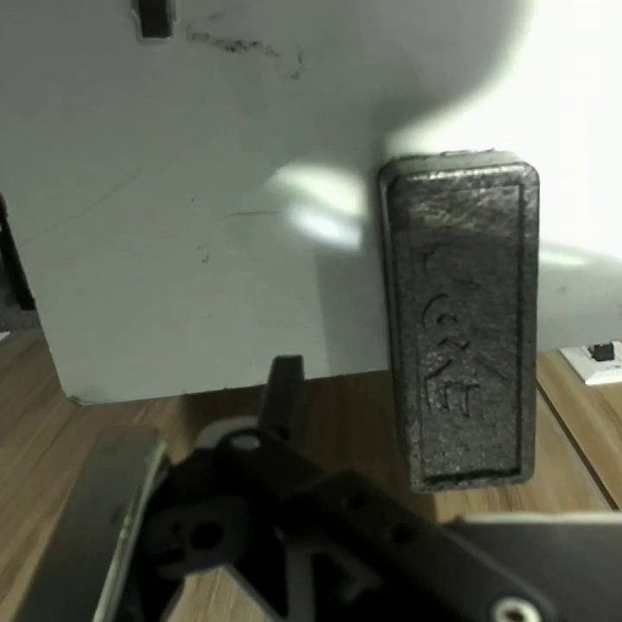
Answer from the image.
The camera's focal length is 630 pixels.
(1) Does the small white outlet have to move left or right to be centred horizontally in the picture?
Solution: Left.
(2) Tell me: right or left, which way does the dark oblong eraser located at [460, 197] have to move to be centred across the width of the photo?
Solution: Left.
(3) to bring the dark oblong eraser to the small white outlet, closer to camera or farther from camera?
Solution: Farther.
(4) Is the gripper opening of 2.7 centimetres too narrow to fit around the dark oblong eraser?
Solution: Yep.
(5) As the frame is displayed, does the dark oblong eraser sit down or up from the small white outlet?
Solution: Up.
